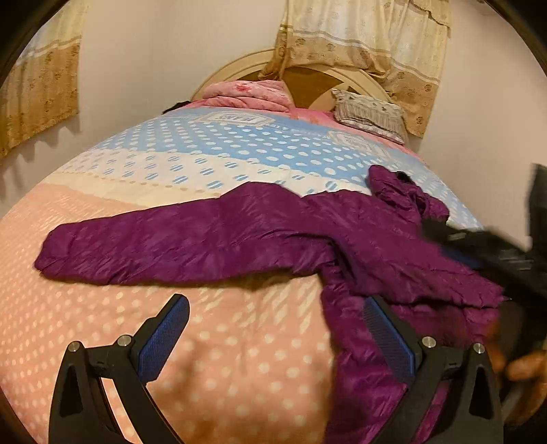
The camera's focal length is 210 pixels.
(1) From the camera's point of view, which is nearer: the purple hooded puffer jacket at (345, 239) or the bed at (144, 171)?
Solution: The purple hooded puffer jacket.
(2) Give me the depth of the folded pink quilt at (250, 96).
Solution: 0.996 meters.
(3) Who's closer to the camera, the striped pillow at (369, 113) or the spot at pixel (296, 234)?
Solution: The spot at pixel (296, 234).
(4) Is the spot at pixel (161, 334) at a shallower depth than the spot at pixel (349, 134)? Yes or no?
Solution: Yes.
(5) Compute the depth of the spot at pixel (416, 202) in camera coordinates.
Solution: 0.396 meters.
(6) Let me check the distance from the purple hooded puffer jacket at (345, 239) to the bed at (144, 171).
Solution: 0.396 meters.
